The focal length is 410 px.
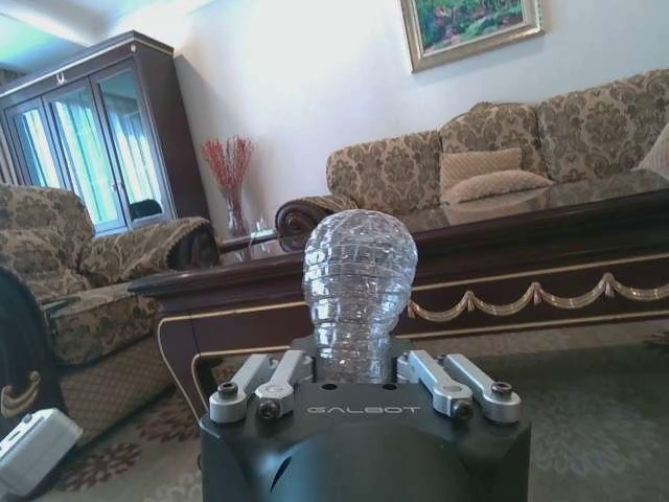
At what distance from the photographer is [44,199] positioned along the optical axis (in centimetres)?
186.8

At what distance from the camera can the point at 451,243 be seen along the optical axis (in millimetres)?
713

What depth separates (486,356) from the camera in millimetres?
1371

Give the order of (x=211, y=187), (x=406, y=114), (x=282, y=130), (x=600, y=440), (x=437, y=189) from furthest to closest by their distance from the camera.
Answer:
(x=211, y=187)
(x=282, y=130)
(x=406, y=114)
(x=437, y=189)
(x=600, y=440)

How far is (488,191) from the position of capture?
1825 millimetres

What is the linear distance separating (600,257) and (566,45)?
7.800 feet

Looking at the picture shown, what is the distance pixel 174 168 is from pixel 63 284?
1.664 metres

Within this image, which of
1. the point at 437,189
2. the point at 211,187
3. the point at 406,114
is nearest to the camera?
the point at 437,189

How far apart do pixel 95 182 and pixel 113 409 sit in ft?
8.366

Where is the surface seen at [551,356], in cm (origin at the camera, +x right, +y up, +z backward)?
(69.8, -32.0, -127.6)

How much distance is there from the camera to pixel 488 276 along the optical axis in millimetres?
724

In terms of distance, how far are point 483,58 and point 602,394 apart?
2.263 m

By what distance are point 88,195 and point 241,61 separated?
5.408 ft

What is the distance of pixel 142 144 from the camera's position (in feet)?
10.128

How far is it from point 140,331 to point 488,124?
6.973ft

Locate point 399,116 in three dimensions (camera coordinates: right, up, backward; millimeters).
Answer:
(486, 948, -2811)

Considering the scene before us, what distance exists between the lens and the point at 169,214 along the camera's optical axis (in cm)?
303.5

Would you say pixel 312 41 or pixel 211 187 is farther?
pixel 211 187

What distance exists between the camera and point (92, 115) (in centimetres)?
311.0

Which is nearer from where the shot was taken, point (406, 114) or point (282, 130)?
point (406, 114)

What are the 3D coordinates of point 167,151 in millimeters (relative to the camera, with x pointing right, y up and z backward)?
(-1205, 771, -3047)

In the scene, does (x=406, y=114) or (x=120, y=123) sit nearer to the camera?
(x=406, y=114)

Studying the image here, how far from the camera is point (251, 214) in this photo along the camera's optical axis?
3.305m
